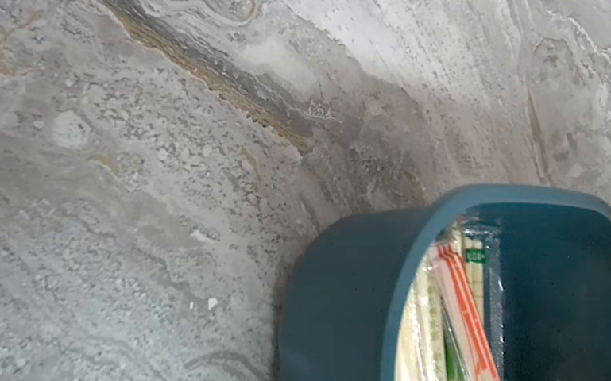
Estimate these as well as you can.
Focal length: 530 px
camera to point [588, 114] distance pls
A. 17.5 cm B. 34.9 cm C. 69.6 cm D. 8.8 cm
B.
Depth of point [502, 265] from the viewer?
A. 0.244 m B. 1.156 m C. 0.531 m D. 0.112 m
A.
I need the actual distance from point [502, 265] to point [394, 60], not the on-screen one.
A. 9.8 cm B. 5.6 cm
A.
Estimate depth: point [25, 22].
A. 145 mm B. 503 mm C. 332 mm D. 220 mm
A.
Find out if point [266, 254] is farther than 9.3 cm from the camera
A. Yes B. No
A.
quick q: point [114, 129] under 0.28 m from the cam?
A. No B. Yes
B.
